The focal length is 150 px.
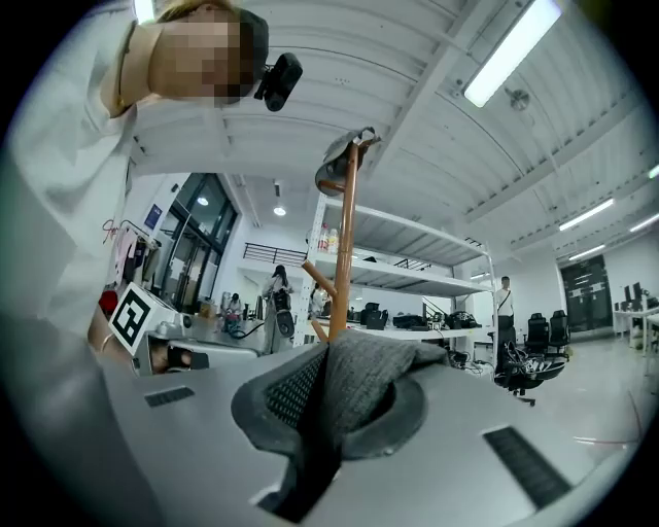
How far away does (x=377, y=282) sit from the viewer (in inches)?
56.54

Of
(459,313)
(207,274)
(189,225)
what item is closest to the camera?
(459,313)

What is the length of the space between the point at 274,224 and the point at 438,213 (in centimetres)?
594.3

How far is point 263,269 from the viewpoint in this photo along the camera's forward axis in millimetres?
5956

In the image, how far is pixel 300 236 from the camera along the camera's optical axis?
249.96 inches

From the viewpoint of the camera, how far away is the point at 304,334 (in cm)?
76.1

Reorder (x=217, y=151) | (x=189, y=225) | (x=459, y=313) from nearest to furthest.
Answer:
(x=459, y=313)
(x=217, y=151)
(x=189, y=225)

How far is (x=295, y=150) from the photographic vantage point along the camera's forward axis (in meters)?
1.65

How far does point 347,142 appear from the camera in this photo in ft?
1.29

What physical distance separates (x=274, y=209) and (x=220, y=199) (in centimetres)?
193.2

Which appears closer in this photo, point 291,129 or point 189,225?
point 291,129

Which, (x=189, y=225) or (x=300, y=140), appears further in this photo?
(x=189, y=225)

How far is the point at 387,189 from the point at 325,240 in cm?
166.1

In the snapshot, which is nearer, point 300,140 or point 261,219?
point 300,140

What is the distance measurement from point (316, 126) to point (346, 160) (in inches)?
58.11

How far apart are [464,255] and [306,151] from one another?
2278 mm

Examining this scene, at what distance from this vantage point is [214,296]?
4.50 m

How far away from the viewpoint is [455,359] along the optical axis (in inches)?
44.35

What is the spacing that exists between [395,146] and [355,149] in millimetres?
1294

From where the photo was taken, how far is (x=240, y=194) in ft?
15.41

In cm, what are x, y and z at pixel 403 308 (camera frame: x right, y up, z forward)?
(202.9, -126.6, 416.0)

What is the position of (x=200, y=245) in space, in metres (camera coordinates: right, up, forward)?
(-3.942, 0.562, 3.808)

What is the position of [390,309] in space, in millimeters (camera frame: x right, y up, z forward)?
(1767, -1368, 4459)
